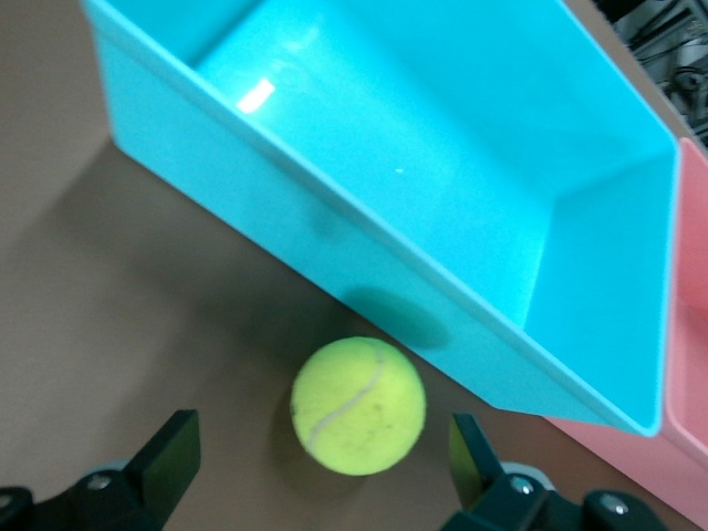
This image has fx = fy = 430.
> The tennis ball narrower than 45mm? Answer yes or no.
No.
> Looking at the blue bin @ (443, 144), would the tennis ball have to come closer to the camera or go farther from it to end up there?
Farther.
> If someone slid the blue bin @ (443, 144) over to the tennis ball, would it travel up or down in the frame?
Down.
